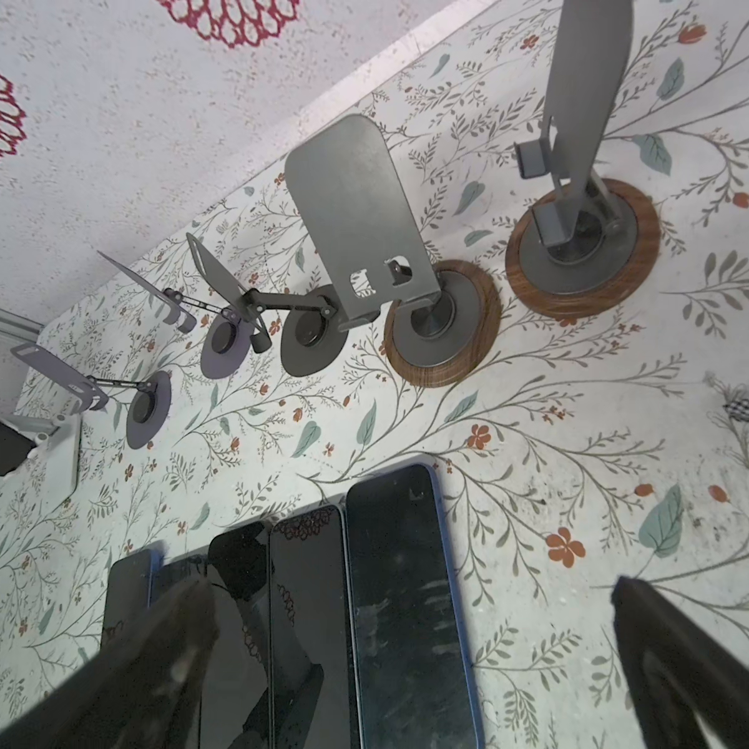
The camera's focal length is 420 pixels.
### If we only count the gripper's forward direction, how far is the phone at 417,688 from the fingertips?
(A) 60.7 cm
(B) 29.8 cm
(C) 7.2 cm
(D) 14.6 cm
(C)

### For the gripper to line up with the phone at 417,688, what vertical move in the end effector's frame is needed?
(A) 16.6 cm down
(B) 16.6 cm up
(A)

